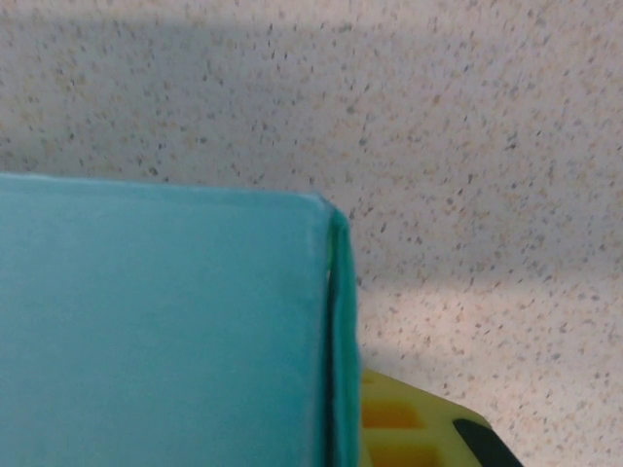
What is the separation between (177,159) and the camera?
0.185m

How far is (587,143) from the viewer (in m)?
0.189

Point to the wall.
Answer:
[155, 321]

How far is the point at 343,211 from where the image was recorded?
0.599ft

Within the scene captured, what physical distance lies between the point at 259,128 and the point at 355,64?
59mm

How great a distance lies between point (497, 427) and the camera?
173mm

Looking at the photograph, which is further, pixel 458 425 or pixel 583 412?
pixel 583 412

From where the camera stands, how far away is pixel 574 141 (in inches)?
7.43

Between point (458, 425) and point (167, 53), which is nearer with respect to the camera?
point (458, 425)

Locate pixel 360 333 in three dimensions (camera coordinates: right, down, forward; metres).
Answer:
(0.022, 0.044, 0.177)

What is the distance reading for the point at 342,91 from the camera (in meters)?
0.190

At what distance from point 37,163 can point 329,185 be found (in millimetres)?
142

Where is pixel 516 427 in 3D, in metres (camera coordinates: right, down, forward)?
(0.093, 0.087, 0.173)

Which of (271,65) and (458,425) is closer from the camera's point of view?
(458,425)

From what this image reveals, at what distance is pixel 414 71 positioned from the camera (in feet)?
0.629

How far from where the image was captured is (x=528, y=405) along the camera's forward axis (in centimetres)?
17.4

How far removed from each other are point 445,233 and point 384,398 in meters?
0.126

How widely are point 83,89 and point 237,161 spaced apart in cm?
8.6
